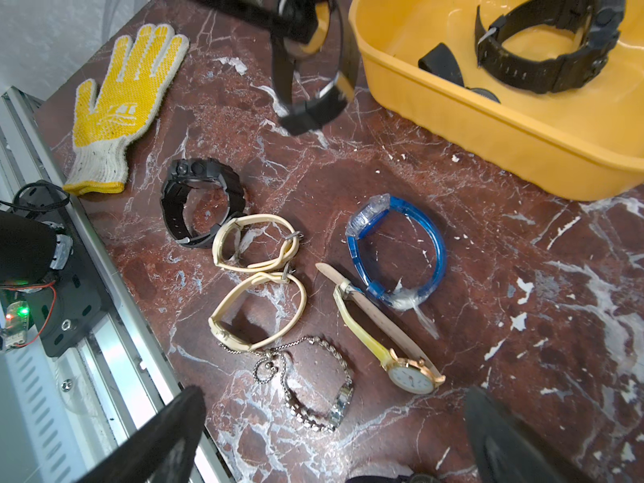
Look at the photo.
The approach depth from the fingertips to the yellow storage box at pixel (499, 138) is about 13 centimeters.
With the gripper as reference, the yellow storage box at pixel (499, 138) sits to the right.
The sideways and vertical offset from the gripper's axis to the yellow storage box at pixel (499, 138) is 11 centimeters to the right and 6 centimeters up.
